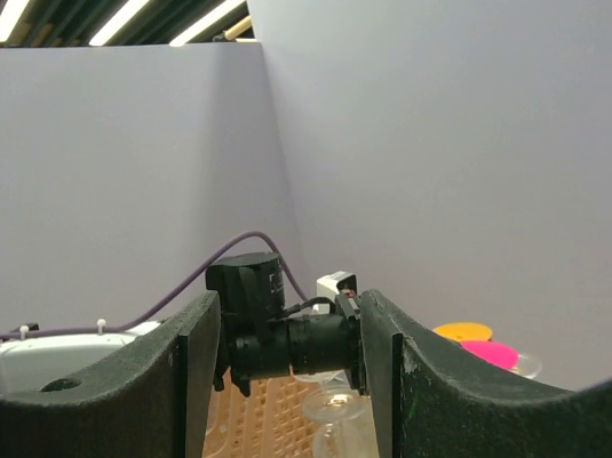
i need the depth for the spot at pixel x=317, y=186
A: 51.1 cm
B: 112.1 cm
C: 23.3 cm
B
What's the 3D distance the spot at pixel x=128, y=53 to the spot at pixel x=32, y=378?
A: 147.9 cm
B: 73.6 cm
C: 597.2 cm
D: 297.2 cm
B
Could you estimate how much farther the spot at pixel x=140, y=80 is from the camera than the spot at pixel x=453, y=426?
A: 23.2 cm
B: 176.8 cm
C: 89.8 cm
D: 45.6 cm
C
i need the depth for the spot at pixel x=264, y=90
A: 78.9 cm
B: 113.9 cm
B
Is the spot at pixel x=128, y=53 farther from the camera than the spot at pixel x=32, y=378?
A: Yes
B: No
A
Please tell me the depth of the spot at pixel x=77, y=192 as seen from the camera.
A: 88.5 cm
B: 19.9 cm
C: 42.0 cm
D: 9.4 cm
A
